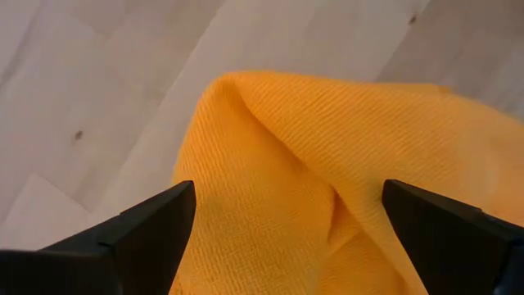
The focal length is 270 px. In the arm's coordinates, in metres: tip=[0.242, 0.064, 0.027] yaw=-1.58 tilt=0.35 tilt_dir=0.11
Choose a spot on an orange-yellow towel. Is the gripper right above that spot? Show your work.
Orange-yellow towel: at (299, 140)
Spot straight below the gripper: (287, 190)
Offset right in the image ≈ 0.006 m
Offset up in the image ≈ 0.023 m
Image right, in the arm's axes = (cos(yaw), sin(yaw)) = (cos(-1.58), sin(-1.58)) = (-0.009, -1.000)
Image up, in the arm's axes = (-sin(yaw), cos(yaw)) = (1.000, -0.009)
Move = offset right × image right + offset up × image up = 0.006 × (-0.009, -1.000) + 0.023 × (1.000, -0.009) = (0.023, -0.006) m
Target = tip + move = (0.242, 0.064) + (0.023, -0.006) = (0.265, 0.058) m
Distance to move = √(0.023² + (-0.006)²) = 0.024 m
Lined up (within 0.02 m)? 0.024 ≥ 0.02, so no
